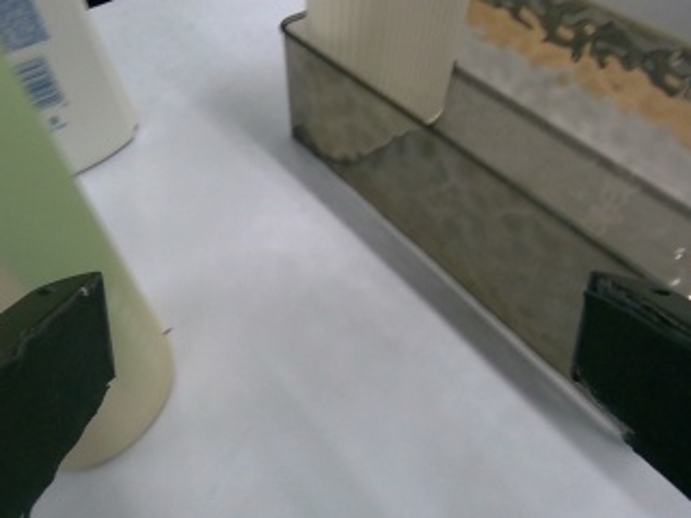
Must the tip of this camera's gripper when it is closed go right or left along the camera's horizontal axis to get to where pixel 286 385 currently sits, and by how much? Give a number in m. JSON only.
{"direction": "left", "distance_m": 0.025}

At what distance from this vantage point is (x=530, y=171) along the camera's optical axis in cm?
30.3

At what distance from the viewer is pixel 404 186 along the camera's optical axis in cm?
23.8

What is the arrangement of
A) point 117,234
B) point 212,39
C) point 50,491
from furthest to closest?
point 212,39 > point 117,234 > point 50,491

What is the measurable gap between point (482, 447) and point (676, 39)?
0.227 m

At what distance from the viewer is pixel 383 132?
229 millimetres

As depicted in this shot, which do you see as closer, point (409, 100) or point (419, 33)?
point (419, 33)

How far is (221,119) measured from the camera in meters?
0.322

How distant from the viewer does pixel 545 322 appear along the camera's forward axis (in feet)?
0.681

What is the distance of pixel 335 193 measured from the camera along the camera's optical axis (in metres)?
0.285

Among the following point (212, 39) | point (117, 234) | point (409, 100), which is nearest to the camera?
point (117, 234)

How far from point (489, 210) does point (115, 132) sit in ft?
0.767

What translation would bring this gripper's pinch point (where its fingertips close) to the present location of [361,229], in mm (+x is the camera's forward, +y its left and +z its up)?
(157, -11, 23)

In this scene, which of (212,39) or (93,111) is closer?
(93,111)

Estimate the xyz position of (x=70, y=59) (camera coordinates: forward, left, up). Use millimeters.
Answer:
(241, 150, 109)

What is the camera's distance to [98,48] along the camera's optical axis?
254 mm

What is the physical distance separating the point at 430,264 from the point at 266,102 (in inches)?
6.78

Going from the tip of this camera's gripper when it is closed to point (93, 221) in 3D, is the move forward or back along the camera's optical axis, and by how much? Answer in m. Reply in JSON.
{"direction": "forward", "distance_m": 0.027}

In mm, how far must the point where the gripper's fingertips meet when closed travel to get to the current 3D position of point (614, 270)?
105

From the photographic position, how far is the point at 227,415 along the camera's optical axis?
205 millimetres

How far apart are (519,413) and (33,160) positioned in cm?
20.8

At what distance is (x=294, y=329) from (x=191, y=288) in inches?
2.38

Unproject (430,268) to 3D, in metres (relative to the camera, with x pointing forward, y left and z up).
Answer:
(0.256, -0.045, -0.005)

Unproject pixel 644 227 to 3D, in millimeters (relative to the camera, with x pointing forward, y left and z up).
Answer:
(280, -167, 18)

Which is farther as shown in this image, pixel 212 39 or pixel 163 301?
pixel 212 39

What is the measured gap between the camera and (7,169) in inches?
4.07

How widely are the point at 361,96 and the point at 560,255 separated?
115 mm
